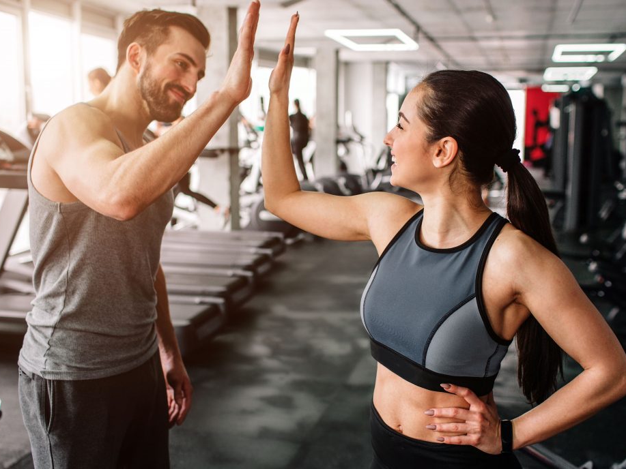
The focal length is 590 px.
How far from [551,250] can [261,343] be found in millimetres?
2879

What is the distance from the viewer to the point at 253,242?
5547 mm

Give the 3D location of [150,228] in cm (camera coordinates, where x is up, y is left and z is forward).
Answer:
(1, 37, 133)

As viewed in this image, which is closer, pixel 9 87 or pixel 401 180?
pixel 401 180

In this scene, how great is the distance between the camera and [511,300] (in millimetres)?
1081

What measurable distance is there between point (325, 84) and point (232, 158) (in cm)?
465

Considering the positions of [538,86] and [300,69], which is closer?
[300,69]

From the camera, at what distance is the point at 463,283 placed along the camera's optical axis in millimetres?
1086

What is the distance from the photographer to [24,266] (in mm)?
4713

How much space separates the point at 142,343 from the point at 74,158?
47cm

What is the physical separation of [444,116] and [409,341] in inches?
17.1

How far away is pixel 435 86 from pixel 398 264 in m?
0.36

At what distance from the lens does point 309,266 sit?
242 inches

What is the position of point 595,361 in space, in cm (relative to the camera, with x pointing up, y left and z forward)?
(-22, -49, 102)

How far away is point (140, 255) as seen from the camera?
131 centimetres

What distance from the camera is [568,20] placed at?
8.48 meters

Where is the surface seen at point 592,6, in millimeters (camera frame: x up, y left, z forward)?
(2917, -3576, 7524)

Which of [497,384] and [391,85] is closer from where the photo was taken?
[497,384]

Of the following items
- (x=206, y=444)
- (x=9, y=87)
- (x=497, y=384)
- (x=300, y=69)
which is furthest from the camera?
(x=300, y=69)

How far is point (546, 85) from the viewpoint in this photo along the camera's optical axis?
1977 cm

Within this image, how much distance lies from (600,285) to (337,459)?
273 centimetres

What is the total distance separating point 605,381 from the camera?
40.2 inches

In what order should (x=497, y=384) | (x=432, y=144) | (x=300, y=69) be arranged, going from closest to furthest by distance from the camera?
(x=432, y=144), (x=497, y=384), (x=300, y=69)
